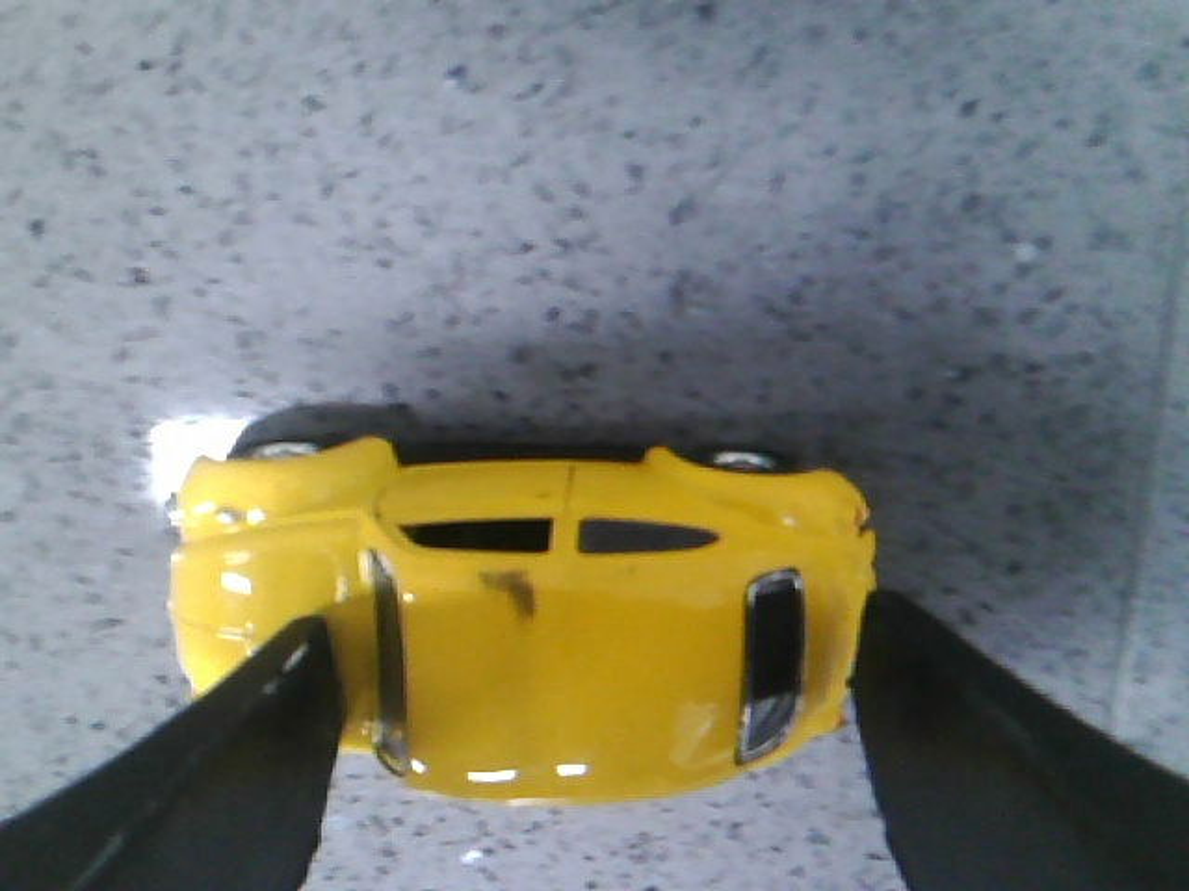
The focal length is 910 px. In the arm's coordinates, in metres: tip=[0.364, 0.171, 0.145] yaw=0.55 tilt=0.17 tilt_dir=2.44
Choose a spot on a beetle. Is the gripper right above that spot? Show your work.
Beetle: pixel (537, 615)
Going straight down, the gripper lands at: (612, 674)
Gap right in the image ≈ -0.009 m
Gap up in the image ≈ 0.010 m
Image right, in the arm's axes = (cos(yaw), sin(yaw)) = (cos(0.55), sin(0.55)) = (0.853, 0.523)
Image up, in the arm's axes = (-sin(yaw), cos(yaw)) = (-0.523, 0.853)
Move = gap right × image right + gap up × image up = -0.009 × (0.853, 0.523) + 0.010 × (-0.523, 0.853) = (-0.013, 0.004) m
Target = tip + move = (0.364, 0.171) + (-0.013, 0.004) = (0.351, 0.175) m
Length of the move = √((-0.013)² + 0.004²) = 0.014 m
Lined up (within 0.02 m)? 0.014 < 0.02, so yes
